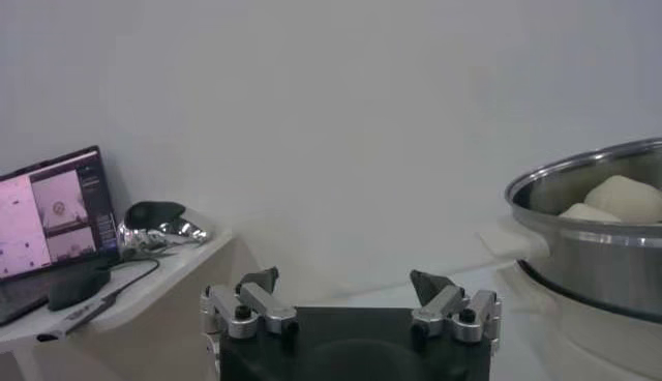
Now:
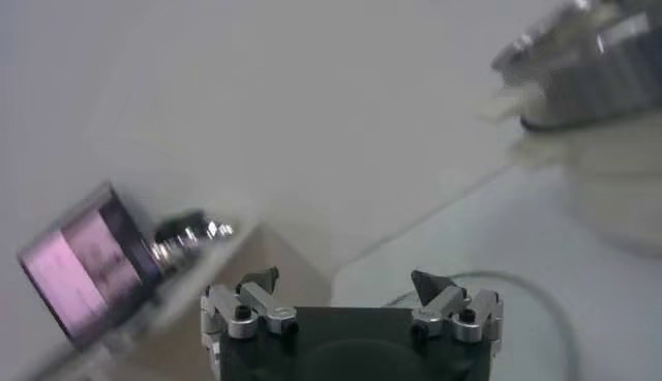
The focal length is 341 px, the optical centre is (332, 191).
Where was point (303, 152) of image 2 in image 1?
[300, 182]
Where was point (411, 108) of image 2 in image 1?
[416, 175]
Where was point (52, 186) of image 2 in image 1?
[35, 129]
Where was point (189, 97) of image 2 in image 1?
[207, 92]
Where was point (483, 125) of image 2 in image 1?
[477, 214]
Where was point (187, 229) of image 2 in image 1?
[162, 223]
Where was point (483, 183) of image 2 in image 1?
[460, 267]
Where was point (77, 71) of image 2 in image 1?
[102, 27]
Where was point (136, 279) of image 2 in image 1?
[91, 249]
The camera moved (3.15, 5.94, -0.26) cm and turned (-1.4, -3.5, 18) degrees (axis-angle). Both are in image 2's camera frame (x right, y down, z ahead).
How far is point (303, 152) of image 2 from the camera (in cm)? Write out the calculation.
Match in image 1: (300, 182)
Lens distortion: small
With the camera's turn undone = (300, 182) rotated by (1.4, 3.5, -18) degrees = (318, 181)
Shift in y = 181 - 152 = 29 px
Pixels from centre = 181 - 191 = -10 px
Depth = (focal length × move down - pixels from centre × move ahead) / shift = (341 × 5.94 - (-10) × (-0.26)) / 29 = (2025.54 - 2.6) / 29 = 2022.94 / 29 = 69.8 cm
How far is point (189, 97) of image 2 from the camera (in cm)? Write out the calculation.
Match in image 1: (207, 92)
Lens distortion: small
With the camera's turn undone = (207, 92) rotated by (1.4, 3.5, -18) degrees = (204, 125)
Shift in y = 125 - 97 = 28 px
Pixels from centre = 125 - 191 = -66 px
Depth = (focal length × move down - pixels from centre × move ahead) / shift = (341 × 5.94 - (-66) × (-0.26)) / 28 = (2025.54 - 17.16) / 28 = 2008.38 / 28 = 71.7 cm
